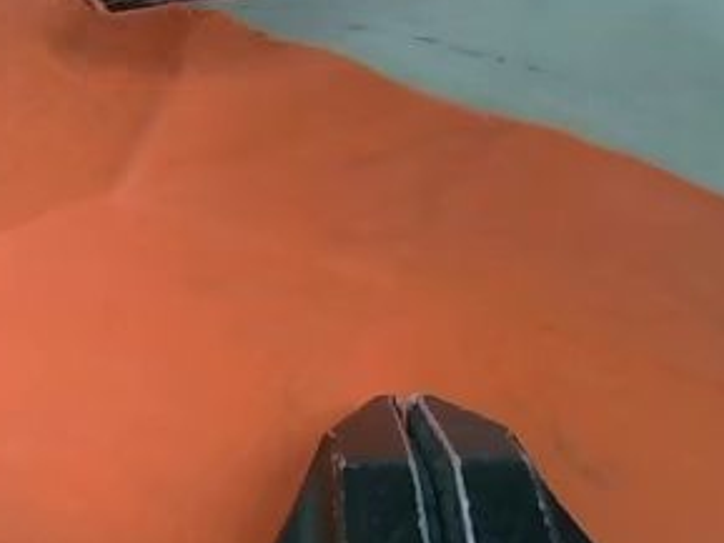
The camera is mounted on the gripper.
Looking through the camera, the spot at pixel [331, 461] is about 7 centimetres away.
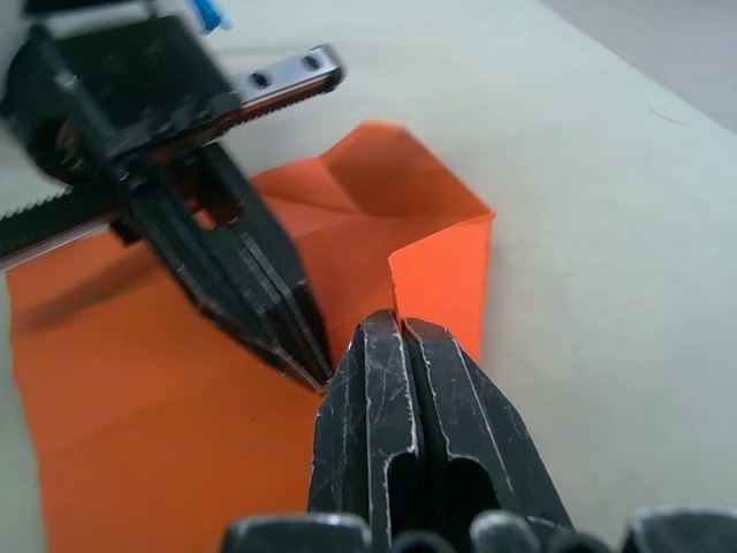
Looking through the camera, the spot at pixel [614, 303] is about 16 centimetres away.
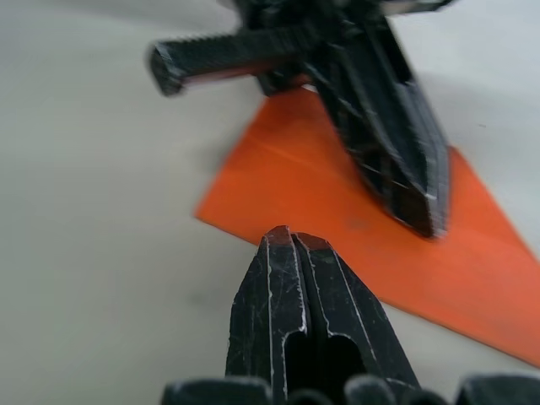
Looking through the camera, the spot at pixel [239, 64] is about 10 centimetres away.
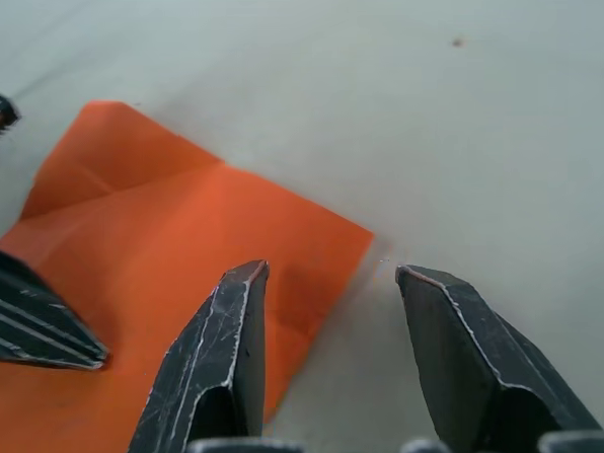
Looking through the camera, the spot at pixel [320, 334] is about 11 centimetres away.
